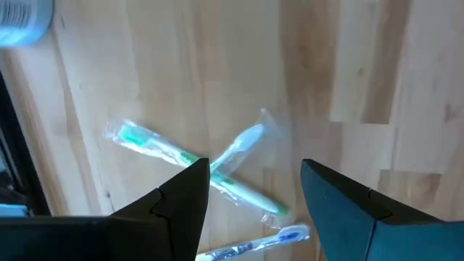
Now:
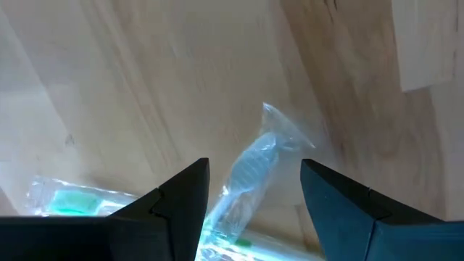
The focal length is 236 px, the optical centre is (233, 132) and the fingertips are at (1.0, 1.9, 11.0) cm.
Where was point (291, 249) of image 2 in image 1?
[254, 192]
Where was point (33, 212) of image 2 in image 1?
[108, 135]
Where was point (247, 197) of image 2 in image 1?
[239, 155]
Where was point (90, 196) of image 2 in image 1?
[144, 133]
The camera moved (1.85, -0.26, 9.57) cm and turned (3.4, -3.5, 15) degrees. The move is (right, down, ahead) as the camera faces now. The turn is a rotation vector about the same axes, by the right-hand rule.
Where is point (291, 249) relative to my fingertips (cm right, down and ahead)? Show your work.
In image 1: (254, 192)
Lens distortion: small
Corrected for the turn = (254, 192) rotated by (-3.4, 3.5, -15) degrees = (286, 198)
Shift in y = 198 - 249 = -51 px
Pixels from centre = 198 - 132 = 66 px
Depth = (focal length · move down - pixels from centre · move ahead) / shift = (236 · (-0.26) - 66 · 9.57) / (-51) = (-61.36 - 631.62) / (-51) = -692.98 / (-51) = 13.6 cm
Right of the camera = (x - centre x) · depth / focal length = (291 - 233) · 13.6 / 236 = 3.3 cm
Down from the camera = (y - centre y) · depth / focal length = (249 - 132) · 13.6 / 236 = 6.7 cm
Offset = (right, down, depth) - fingertips = (3.3, 6.7, 13.6) - (1.0, 1.9, 11.0) = (2.3, 4.8, 2.6) cm
Between the fingers? no
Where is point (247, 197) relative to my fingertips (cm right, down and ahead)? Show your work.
In image 1: (239, 155)
Lens distortion: small
Corrected for the turn = (239, 155) rotated by (-3.4, 3.5, -15) degrees = (261, 165)
Shift in y = 165 - 197 = -32 px
Pixels from centre = 165 - 132 = 33 px
Depth = (focal length · move down - pixels from centre · move ahead) / shift = (236 · (-0.26) - 33 · 9.57) / (-32) = (-61.36 - 315.81) / (-32) = -377.17 / (-32) = 11.8 cm
Right of the camera = (x - centre x) · depth / focal length = (247 - 233) · 11.8 / 236 = 0.7 cm
Down from the camera = (y - centre y) · depth / focal length = (197 - 132) · 11.8 / 236 = 3.2 cm
Offset = (right, down, depth) - fingertips = (0.7, 3.2, 11.8) - (1.0, 1.9, 11.0) = (-0.3, 1.3, 0.8) cm
Between the fingers? maybe
